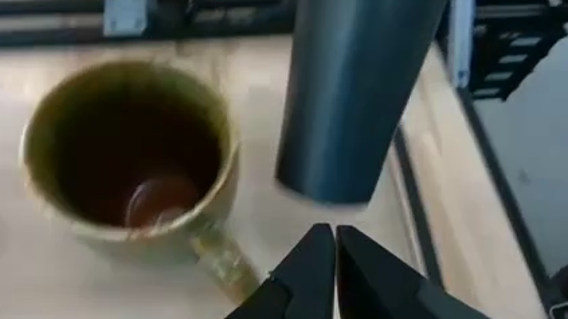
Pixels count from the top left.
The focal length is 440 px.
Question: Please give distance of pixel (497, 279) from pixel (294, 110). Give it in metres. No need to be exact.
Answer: ~0.35 metres.

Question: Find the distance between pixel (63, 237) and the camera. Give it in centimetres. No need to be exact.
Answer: ~31 centimetres.

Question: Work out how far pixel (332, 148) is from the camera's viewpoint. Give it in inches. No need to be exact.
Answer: ~10 inches.

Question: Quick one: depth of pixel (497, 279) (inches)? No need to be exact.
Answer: ~18 inches.

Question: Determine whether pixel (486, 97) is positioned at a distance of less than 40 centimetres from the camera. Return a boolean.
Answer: False

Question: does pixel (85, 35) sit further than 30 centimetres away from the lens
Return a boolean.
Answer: True

